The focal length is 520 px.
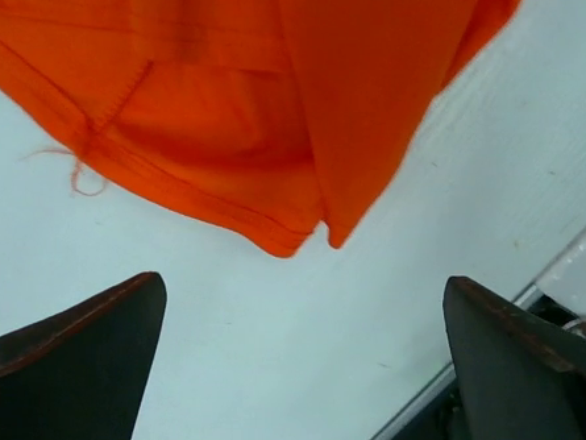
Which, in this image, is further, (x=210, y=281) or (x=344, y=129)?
(x=210, y=281)

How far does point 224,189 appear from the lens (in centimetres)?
26.3

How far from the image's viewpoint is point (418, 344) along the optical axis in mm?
337

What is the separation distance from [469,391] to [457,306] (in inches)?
0.86

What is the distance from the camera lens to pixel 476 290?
0.12 metres

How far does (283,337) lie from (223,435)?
0.348 ft

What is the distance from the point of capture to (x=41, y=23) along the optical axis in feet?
0.84

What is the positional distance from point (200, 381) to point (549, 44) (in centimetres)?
29.9

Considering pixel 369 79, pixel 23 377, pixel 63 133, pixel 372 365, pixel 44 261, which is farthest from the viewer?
pixel 372 365

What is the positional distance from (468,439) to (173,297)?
0.668 ft

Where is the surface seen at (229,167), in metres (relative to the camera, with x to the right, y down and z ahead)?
(-0.031, -0.026, 0.262)

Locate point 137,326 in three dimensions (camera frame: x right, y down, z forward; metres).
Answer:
(-0.039, 0.027, 0.132)

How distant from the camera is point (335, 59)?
0.24 m

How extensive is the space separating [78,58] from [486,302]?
0.23 m

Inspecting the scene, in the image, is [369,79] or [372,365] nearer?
[369,79]

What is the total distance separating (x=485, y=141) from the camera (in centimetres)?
27.1

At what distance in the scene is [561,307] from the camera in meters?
0.32

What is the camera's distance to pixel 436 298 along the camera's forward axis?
12.57 inches

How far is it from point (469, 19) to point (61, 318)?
0.678 feet

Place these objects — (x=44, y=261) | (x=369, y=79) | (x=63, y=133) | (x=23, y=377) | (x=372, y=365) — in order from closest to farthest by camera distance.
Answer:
(x=23, y=377) < (x=369, y=79) < (x=63, y=133) < (x=44, y=261) < (x=372, y=365)

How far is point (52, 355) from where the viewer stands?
92mm

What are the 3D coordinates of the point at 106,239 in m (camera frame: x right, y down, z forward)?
(-0.111, 0.011, 0.312)

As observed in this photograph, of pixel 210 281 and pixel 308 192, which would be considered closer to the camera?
pixel 308 192
